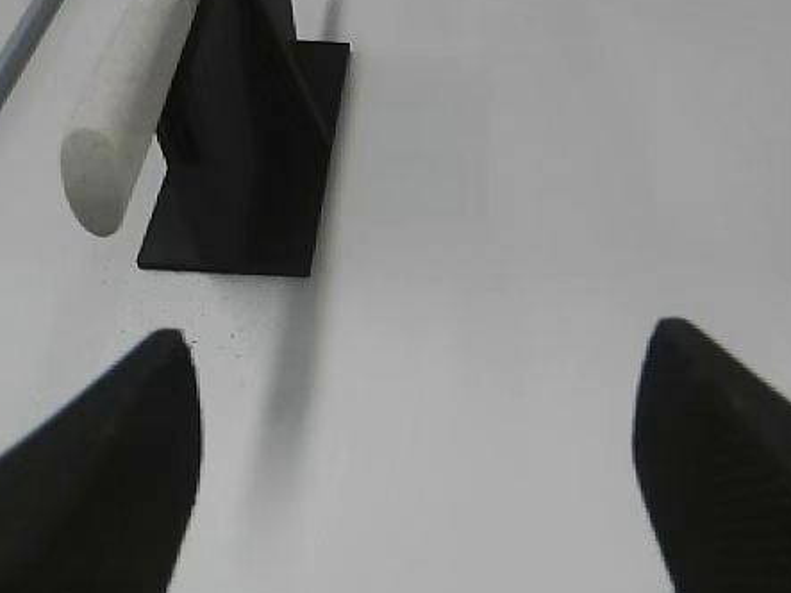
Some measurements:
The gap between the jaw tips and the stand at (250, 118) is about 292 millimetres.
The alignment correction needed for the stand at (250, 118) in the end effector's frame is 73 millimetres to the left and 52 millimetres down.
